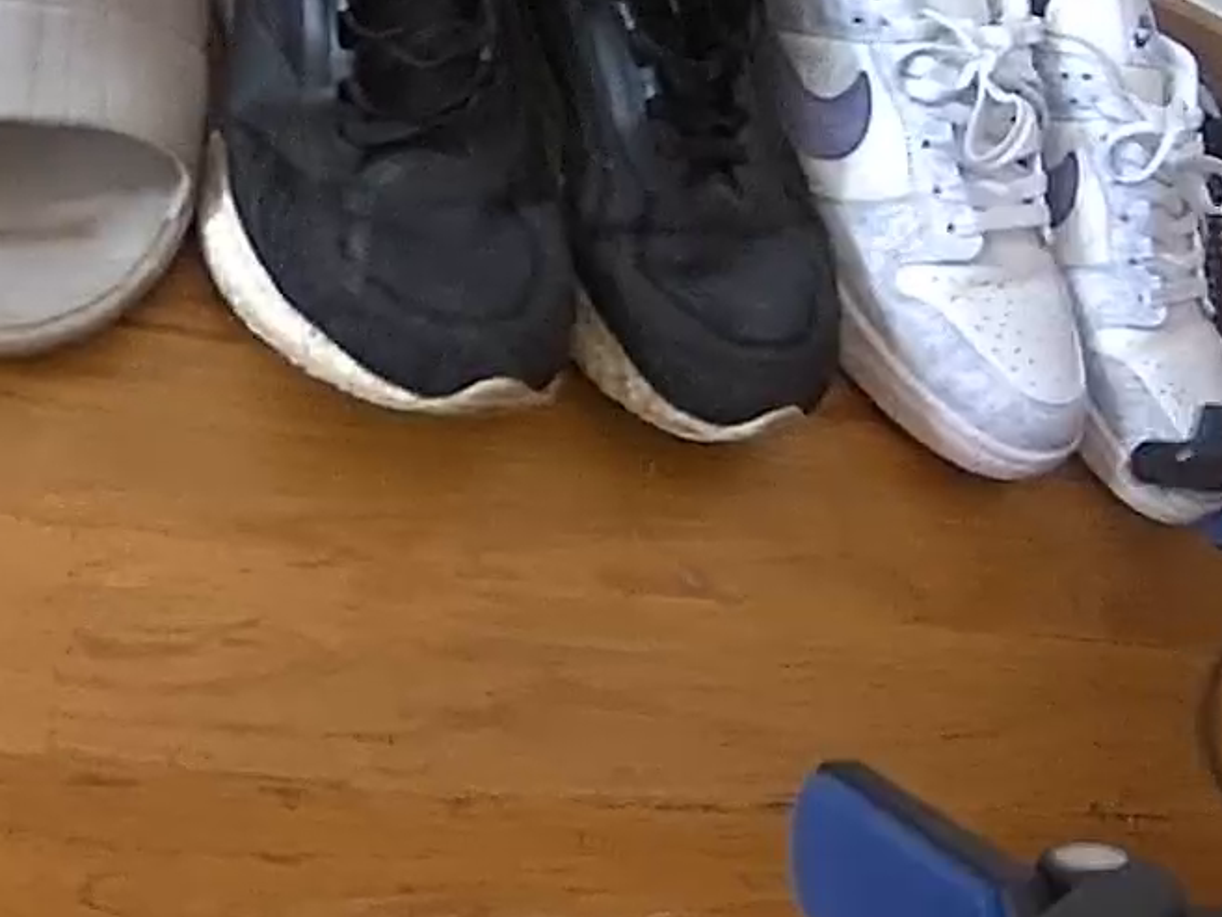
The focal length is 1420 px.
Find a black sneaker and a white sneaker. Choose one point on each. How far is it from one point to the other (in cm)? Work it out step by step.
Black sneaker: pixel (382, 225), depth ≈ 39.0 cm
White sneaker: pixel (910, 92), depth ≈ 43.9 cm
Difference in the image plane ≈ 18.3 cm
Depth difference = 43.9 − 39.0 = 4.9 cm
Distance = √(difference in the image plane² + depth difference²) = √(18.3² + 4.9²) = 18.9 cm
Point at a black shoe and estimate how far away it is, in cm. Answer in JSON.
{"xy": [703, 259], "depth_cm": 42.5}
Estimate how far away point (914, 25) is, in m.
0.435
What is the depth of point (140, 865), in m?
0.346
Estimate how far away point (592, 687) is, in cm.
40.6
